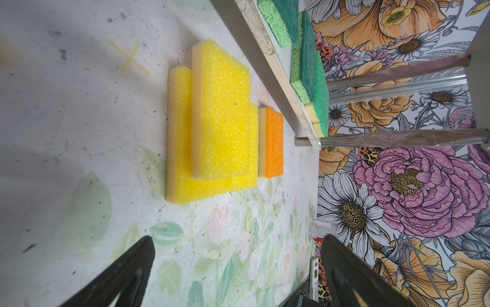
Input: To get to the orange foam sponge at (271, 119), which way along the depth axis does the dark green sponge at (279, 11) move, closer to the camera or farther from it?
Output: farther
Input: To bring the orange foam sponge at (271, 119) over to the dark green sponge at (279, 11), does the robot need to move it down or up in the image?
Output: up
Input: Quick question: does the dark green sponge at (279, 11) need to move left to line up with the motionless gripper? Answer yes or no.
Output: yes
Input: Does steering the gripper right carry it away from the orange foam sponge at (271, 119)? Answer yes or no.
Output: no
